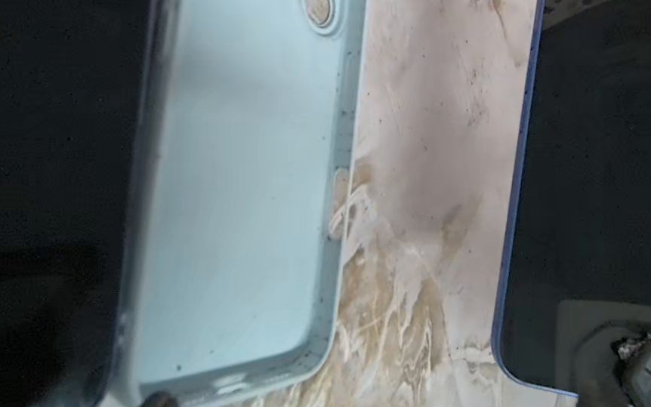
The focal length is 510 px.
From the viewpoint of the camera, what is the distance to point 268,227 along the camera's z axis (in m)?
0.17

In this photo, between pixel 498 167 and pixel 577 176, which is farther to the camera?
pixel 498 167

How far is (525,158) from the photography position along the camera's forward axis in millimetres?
174

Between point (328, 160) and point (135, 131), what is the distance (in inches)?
3.04

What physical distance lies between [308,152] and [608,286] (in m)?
0.11

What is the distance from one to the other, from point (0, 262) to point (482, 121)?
0.26 m

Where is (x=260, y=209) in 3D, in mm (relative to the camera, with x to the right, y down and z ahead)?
(-19, 1, 161)

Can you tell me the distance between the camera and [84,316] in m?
0.12

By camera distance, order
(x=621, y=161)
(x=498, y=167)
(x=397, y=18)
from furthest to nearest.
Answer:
(x=498, y=167) > (x=397, y=18) > (x=621, y=161)

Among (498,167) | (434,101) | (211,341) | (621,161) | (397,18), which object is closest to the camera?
(211,341)

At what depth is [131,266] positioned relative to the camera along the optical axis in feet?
0.42

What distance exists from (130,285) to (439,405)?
0.19m

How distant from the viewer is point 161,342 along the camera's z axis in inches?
5.45

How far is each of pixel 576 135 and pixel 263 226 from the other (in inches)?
4.45

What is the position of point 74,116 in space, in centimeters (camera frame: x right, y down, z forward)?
(-5.1, -1.8, 11.0)

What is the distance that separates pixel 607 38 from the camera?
172 millimetres

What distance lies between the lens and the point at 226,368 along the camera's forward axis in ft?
0.51

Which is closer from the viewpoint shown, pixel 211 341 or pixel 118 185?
pixel 118 185

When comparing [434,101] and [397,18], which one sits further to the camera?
[434,101]

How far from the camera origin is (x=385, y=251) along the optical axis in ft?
0.72

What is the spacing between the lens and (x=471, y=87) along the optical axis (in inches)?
11.04

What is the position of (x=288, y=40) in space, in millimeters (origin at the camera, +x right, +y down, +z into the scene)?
(-12, -50, 164)

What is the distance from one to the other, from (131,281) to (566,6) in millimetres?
165
